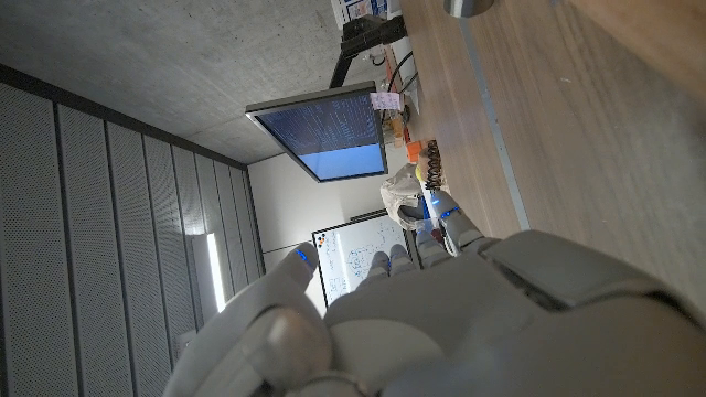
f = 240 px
which nearer the spot at (x=214, y=302) or the spot at (x=103, y=196)	the spot at (x=103, y=196)
nearer the camera, the spot at (x=564, y=92) or the spot at (x=178, y=168)	the spot at (x=564, y=92)
direct distance the spot at (x=564, y=92)–the spot at (x=103, y=196)	1.78 metres
point-to-point distance the spot at (x=117, y=160)–the spot at (x=67, y=70)	0.42 metres
nearer to lens (the spot at (x=117, y=160) / the spot at (x=98, y=271))	the spot at (x=98, y=271)
the spot at (x=67, y=70) observed depth	1.08 metres
d(the spot at (x=214, y=302), the spot at (x=98, y=271))	0.64 metres
